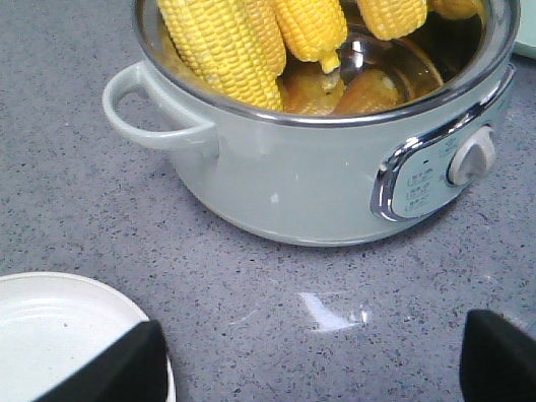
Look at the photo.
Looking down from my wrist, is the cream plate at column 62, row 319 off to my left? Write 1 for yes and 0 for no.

1

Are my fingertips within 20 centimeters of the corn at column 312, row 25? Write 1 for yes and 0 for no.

0

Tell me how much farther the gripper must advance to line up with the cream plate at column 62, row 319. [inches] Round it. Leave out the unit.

7

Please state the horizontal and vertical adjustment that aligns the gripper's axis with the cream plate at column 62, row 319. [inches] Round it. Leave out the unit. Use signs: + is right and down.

[-6, 4]

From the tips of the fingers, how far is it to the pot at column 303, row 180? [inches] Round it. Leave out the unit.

7

